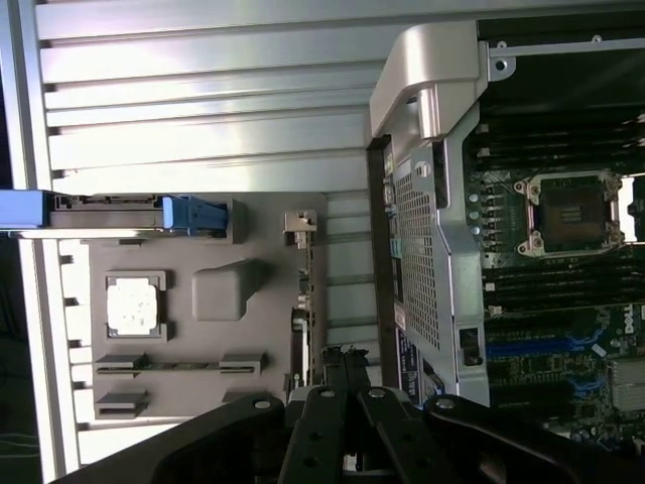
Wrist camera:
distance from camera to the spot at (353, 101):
36.7cm.
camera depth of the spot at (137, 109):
36.7cm.
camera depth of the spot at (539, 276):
35.4cm.
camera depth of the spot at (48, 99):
36.6cm.
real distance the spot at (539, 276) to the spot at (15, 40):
52.8cm.
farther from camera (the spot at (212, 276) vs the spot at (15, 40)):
The spot at (15, 40).
